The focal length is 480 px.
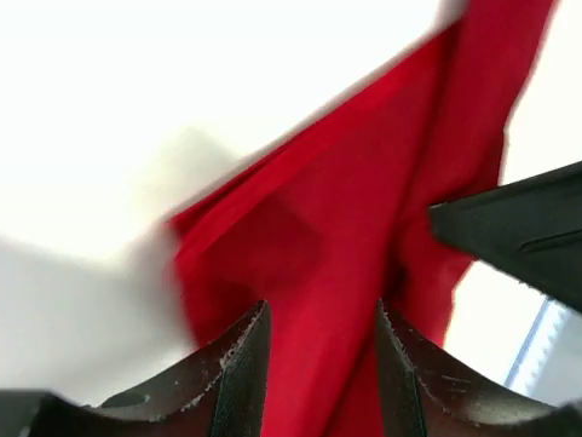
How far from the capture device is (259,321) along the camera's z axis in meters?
0.120

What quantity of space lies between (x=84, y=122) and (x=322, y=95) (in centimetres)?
7.0

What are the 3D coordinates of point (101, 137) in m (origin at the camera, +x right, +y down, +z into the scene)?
(-0.041, -0.017, 0.107)

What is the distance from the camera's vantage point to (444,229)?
17.7 centimetres

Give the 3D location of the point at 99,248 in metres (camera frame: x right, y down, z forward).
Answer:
(-0.044, 0.007, 0.113)

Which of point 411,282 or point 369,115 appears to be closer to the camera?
point 369,115

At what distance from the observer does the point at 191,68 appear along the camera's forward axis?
0.380 ft

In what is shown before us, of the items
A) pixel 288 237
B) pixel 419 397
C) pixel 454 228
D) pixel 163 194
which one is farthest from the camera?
pixel 454 228

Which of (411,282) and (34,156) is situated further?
(411,282)

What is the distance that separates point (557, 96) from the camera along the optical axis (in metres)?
0.266

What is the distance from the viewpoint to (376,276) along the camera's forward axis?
0.186 metres

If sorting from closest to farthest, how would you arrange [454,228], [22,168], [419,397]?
[419,397], [22,168], [454,228]

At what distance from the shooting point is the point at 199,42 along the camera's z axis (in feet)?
0.378

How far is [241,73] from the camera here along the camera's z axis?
4.93 inches

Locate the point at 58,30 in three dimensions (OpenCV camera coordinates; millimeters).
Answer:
(-45, -36, 96)

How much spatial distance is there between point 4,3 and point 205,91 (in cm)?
4.3

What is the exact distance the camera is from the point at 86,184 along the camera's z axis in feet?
0.352

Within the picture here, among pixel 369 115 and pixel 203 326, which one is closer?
pixel 203 326

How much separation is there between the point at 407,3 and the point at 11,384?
158 millimetres

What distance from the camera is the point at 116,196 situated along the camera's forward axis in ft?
0.369

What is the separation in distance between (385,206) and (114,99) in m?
0.105

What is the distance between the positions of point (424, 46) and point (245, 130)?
8.2cm

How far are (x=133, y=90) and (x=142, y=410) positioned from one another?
7.2 centimetres
